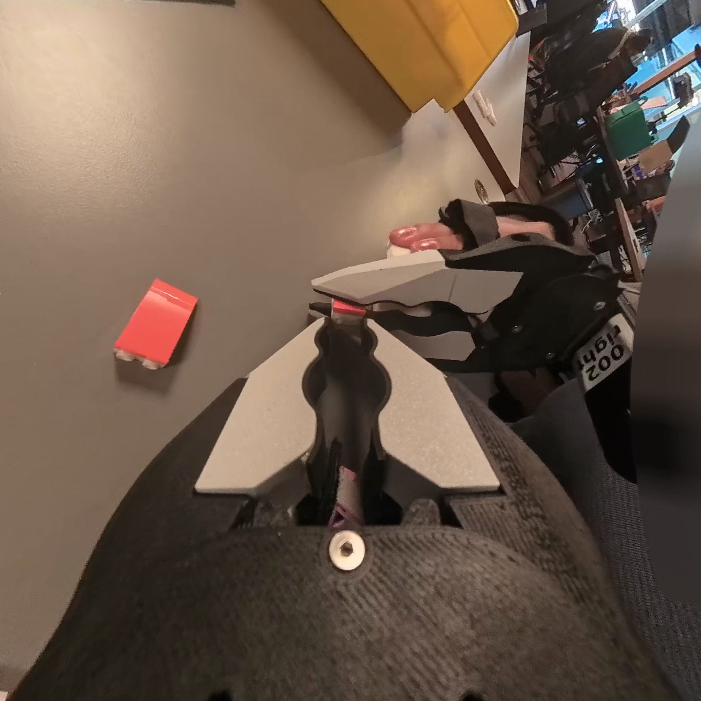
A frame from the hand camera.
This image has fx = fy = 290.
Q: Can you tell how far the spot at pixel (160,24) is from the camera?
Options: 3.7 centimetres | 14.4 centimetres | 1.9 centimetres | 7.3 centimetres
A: 14.4 centimetres
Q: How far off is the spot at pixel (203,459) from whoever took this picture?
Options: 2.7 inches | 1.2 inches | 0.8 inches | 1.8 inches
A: 2.7 inches
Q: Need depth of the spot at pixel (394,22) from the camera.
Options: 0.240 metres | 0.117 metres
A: 0.240 metres
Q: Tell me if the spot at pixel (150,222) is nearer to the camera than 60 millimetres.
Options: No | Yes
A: No
